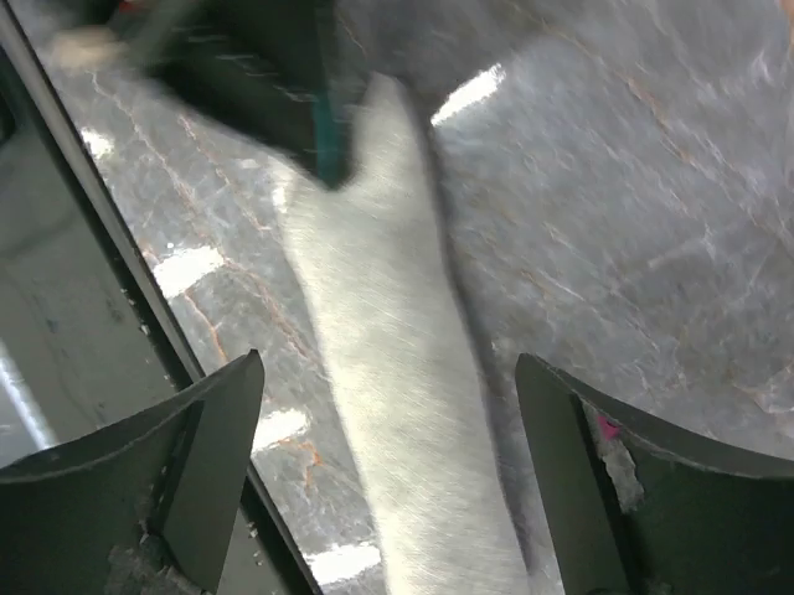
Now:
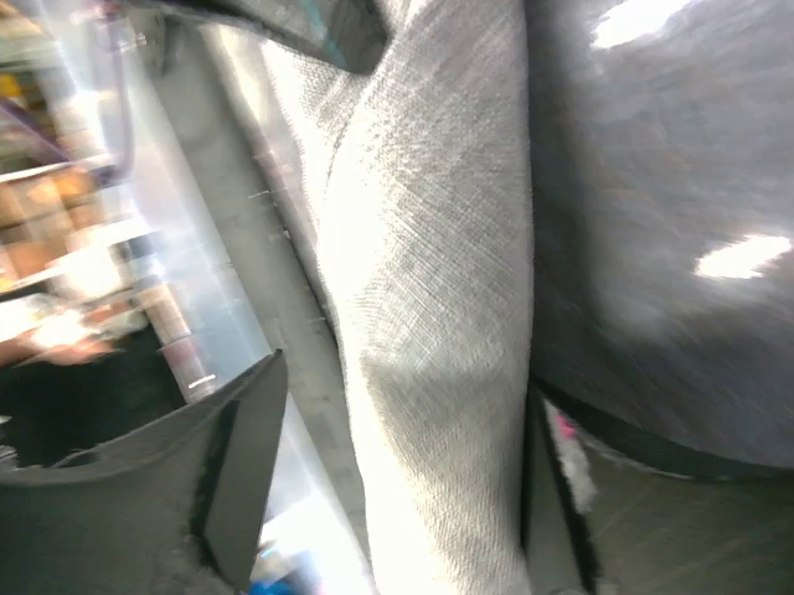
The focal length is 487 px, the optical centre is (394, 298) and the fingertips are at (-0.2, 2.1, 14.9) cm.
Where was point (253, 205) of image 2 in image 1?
[119, 297]
